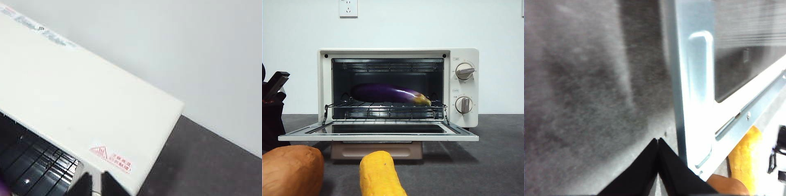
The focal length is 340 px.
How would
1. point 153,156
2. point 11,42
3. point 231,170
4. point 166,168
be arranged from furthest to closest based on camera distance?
point 231,170 > point 166,168 > point 11,42 > point 153,156

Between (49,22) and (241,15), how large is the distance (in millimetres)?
458

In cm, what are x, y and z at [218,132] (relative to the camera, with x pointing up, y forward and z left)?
(-8.3, 85.0, -21.0)

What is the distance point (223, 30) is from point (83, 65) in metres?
0.35

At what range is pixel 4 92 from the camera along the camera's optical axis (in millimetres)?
398

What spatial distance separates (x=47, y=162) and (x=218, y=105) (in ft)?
1.41

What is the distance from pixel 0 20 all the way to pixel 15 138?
0.20m

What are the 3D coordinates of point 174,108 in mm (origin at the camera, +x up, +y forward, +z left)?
(-15, 503, -63)

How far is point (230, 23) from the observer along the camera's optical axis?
2.347ft

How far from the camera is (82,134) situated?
1.292ft

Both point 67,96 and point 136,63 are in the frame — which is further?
point 136,63

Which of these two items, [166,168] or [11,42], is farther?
[166,168]

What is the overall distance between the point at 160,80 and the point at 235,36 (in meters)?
0.20

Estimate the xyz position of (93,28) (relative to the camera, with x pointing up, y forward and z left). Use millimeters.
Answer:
(170, 834, 91)

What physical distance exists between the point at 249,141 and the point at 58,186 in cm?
48.6

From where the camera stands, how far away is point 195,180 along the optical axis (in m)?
0.70

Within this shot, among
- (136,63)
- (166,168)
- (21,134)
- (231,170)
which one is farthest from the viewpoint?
(136,63)

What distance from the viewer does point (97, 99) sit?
1.489 feet

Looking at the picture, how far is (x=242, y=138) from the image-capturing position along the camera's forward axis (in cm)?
83.5

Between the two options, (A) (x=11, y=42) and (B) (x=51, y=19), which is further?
(B) (x=51, y=19)

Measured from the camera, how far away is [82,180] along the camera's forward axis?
0.11 m

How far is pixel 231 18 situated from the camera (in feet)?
2.33

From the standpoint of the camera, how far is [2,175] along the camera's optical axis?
0.42m
